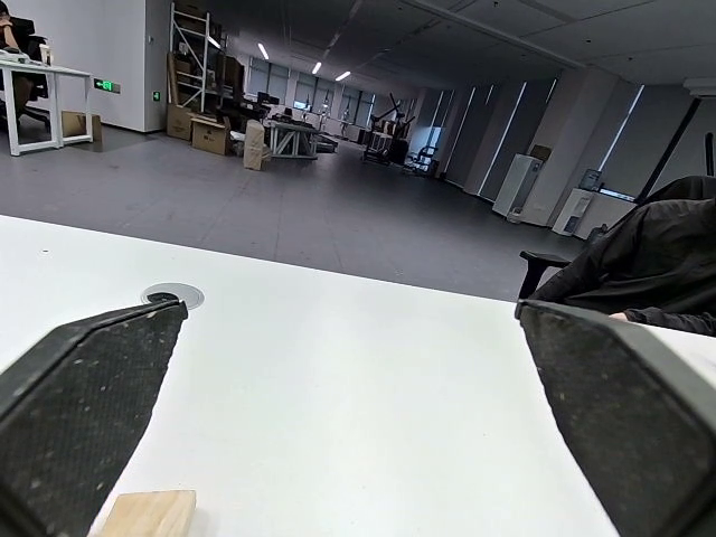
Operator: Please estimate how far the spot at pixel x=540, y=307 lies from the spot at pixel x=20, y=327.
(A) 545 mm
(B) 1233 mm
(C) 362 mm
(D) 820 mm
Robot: C
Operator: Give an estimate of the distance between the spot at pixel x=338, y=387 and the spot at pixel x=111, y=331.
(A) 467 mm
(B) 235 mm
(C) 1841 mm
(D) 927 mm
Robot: B
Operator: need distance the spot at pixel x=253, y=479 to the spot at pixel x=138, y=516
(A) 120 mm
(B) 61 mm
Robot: B
